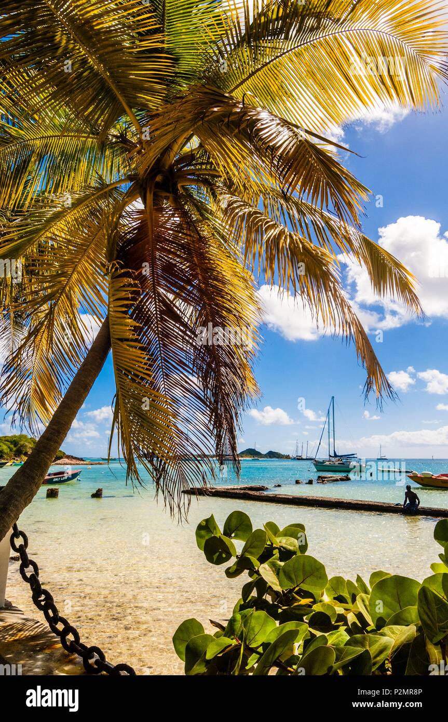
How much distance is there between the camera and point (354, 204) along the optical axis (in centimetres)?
305

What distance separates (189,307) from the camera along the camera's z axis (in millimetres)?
4969

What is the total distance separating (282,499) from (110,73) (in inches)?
990

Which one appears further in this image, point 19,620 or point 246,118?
point 19,620

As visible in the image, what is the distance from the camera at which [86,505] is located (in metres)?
25.4

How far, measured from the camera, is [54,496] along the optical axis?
28.5 m

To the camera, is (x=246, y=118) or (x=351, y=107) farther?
(x=351, y=107)

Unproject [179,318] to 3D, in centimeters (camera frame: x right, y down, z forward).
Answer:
(-45, -43, 441)

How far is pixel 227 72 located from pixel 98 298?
240 centimetres

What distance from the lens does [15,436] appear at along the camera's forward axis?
48.1 m

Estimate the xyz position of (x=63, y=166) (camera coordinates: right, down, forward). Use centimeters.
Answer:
(-194, -234, 527)

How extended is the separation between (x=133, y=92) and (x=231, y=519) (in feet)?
11.9

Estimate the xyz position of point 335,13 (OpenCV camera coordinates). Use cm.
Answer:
(89, -278, 350)

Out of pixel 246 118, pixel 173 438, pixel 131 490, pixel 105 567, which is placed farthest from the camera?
pixel 131 490

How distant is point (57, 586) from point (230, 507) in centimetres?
1684

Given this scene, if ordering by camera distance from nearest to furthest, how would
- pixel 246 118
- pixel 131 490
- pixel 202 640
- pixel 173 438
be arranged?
pixel 202 640 → pixel 246 118 → pixel 173 438 → pixel 131 490

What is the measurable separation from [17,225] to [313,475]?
73052 mm

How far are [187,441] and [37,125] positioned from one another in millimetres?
3942

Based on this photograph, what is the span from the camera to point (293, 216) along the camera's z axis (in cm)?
486

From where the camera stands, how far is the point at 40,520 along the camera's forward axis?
1870cm

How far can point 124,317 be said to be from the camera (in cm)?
371

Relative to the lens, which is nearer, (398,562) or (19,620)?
(19,620)

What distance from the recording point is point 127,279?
3738 mm
